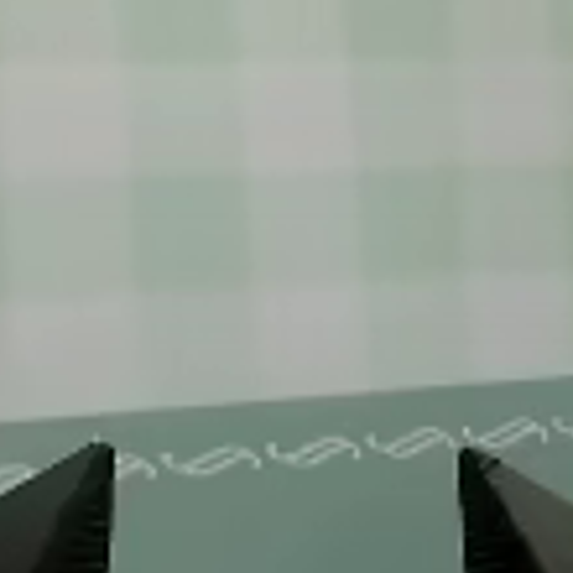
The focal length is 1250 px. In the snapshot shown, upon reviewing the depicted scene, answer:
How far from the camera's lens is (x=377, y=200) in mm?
431

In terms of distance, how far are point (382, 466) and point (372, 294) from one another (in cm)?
5.9

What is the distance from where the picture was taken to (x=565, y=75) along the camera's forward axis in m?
0.452

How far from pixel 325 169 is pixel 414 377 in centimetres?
7.8

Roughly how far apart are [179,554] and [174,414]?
0.045 metres

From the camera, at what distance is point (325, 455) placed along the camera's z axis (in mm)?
419

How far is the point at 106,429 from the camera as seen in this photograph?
40.1 cm

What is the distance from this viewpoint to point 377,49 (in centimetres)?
43.4

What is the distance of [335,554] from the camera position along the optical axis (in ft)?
1.366

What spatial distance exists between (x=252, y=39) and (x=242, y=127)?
0.101 ft

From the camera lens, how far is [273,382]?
1.365 feet

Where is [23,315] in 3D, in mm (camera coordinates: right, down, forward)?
(-83, 9, 397)

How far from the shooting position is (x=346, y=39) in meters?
0.432

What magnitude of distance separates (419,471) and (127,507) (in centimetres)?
10.0

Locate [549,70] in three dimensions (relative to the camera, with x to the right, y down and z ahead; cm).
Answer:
(9.5, -7.8, 45.1)

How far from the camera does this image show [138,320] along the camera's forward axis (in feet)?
1.332

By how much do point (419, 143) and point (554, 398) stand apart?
0.102m

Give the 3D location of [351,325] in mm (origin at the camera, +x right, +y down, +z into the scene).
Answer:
(22, 13, 425)
